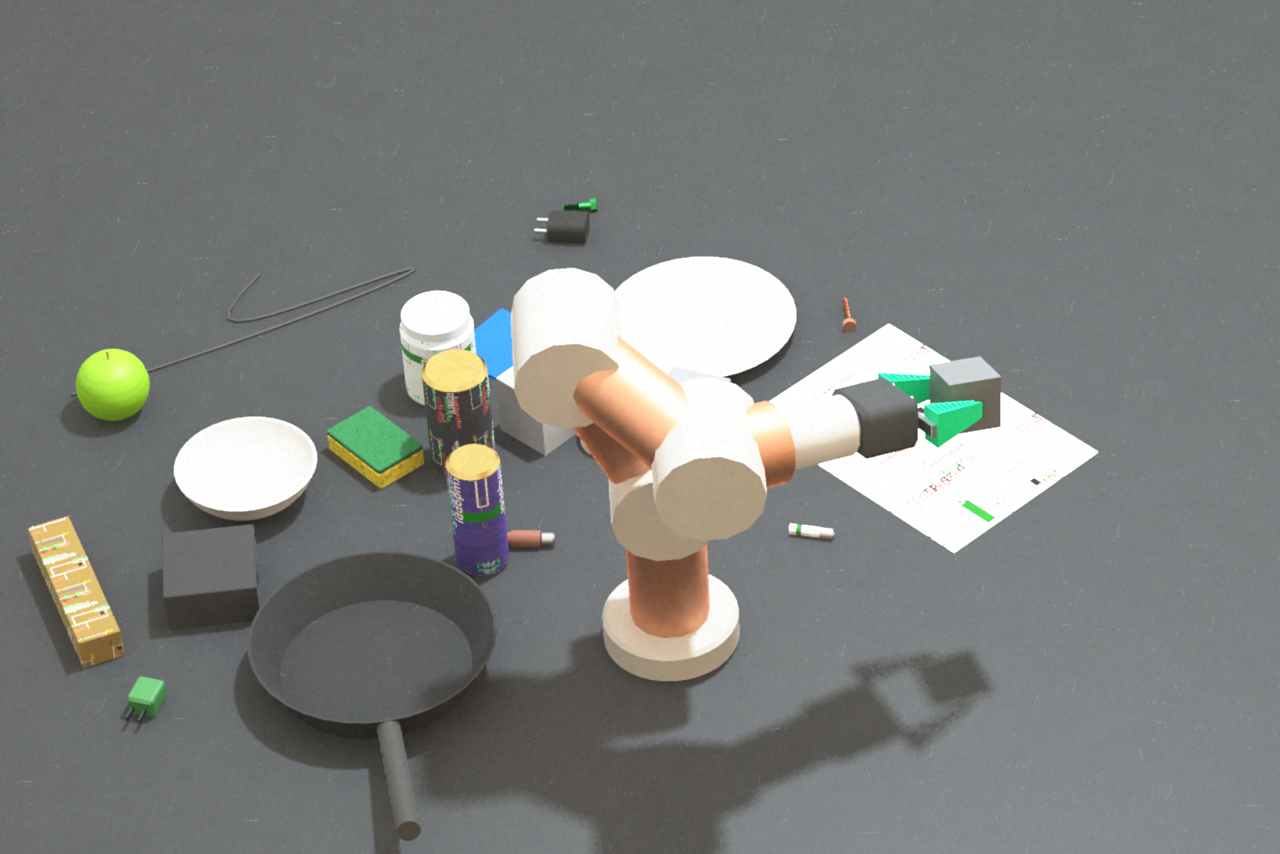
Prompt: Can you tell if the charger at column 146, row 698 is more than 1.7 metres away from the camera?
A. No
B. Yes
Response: B.

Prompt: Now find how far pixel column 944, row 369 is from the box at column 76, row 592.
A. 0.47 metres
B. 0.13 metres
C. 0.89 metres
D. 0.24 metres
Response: C.

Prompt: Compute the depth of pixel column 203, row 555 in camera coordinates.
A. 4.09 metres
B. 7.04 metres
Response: A.

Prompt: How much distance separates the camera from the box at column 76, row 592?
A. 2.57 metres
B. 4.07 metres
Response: B.

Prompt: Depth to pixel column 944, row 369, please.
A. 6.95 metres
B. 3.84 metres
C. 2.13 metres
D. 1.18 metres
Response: B.

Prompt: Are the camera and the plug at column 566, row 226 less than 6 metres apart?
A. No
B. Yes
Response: B.

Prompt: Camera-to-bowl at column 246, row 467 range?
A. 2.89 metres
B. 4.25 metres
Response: B.

